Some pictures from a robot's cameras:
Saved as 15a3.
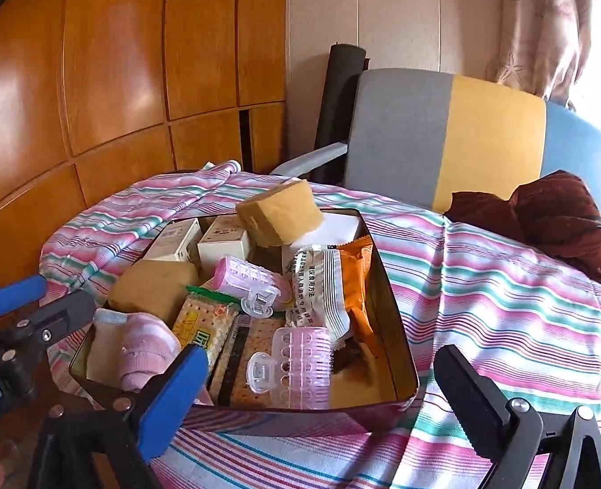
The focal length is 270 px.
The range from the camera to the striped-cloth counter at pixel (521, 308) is 246 millimetres.
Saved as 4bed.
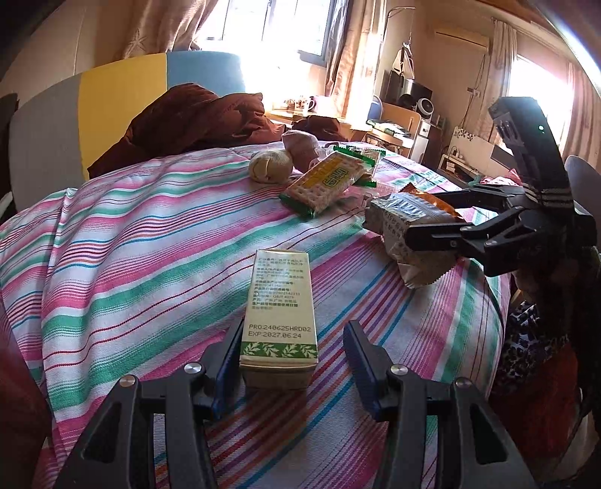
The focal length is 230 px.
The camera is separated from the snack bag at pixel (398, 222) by 167 millimetres.
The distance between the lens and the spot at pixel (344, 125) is 1001 millimetres.
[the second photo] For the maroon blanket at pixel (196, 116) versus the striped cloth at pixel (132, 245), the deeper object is the maroon blanket.
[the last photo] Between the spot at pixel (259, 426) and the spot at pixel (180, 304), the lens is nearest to the spot at pixel (259, 426).
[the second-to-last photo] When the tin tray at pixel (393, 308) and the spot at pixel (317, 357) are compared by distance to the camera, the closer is the spot at pixel (317, 357).
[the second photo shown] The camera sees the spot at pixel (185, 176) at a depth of 282 millimetres.
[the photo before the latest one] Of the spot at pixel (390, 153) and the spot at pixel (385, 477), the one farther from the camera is the spot at pixel (390, 153).
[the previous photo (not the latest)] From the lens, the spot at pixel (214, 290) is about 224 millimetres away.
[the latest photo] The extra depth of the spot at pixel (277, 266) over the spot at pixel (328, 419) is 32 millimetres.
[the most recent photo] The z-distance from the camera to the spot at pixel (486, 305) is 163 millimetres.
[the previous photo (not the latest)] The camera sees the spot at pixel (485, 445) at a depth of 50 millimetres.
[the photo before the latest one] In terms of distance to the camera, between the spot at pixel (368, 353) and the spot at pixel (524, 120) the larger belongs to the spot at pixel (524, 120).
